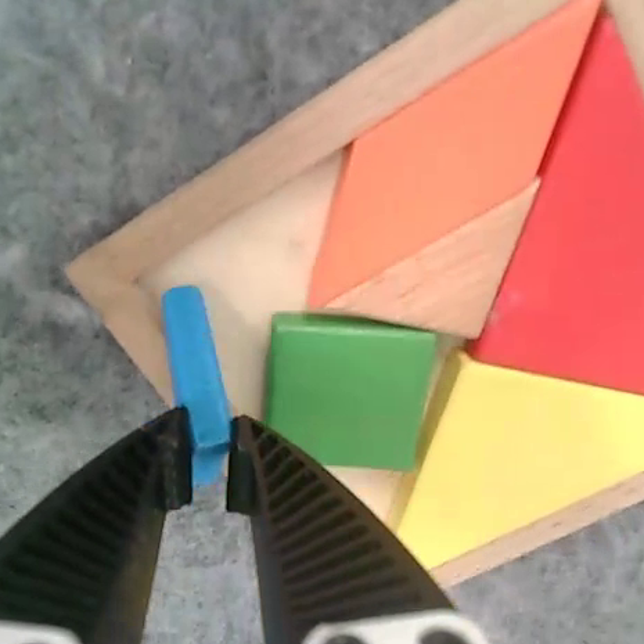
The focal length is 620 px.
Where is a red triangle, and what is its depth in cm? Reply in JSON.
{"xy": [605, 236], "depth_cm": 12.5}
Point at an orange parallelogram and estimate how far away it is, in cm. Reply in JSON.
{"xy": [446, 158], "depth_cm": 12.0}
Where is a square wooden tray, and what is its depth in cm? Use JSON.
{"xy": [93, 272], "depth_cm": 13.3}
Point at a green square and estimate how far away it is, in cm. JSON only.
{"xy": [349, 392], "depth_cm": 13.8}
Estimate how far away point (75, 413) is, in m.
0.149
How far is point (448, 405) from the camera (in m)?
0.141
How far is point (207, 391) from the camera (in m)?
0.122
